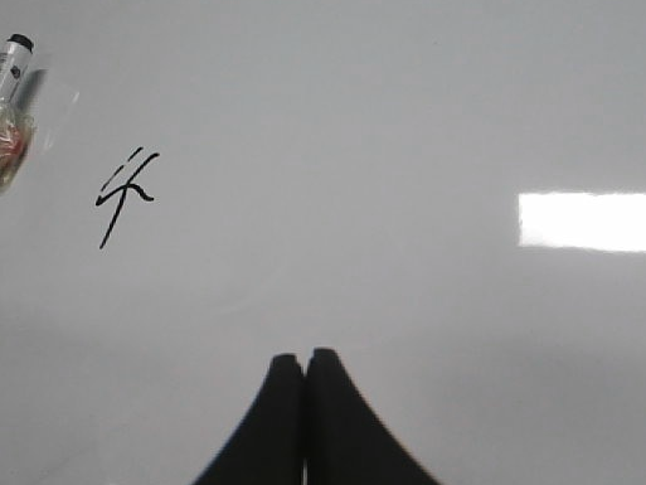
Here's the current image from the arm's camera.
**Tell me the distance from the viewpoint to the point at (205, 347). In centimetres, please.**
Maybe 26.5 centimetres.

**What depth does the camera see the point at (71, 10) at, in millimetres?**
Somewhere near 424 millimetres.

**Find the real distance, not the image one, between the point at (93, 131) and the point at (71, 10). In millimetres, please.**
It comes to 125 millimetres.

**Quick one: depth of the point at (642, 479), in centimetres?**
19.0 centimetres.

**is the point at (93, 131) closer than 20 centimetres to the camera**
no

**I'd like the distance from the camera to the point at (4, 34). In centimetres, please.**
It's roughly 45.0 centimetres from the lens.

